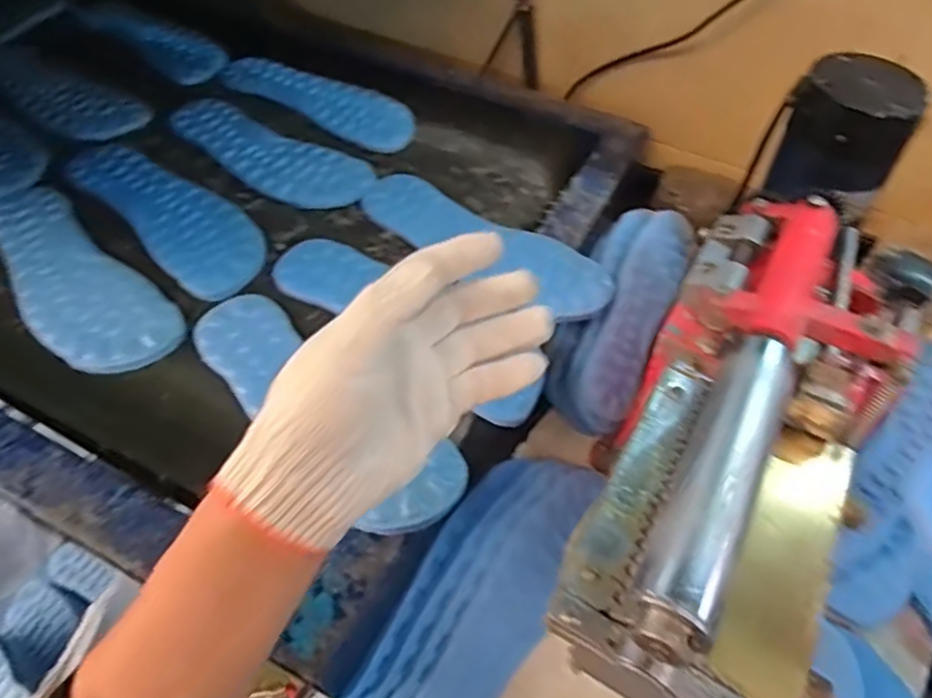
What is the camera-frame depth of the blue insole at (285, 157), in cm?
67.7
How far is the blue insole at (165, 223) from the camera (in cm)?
61.6
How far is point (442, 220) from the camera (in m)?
0.585
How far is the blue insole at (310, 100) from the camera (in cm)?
75.0
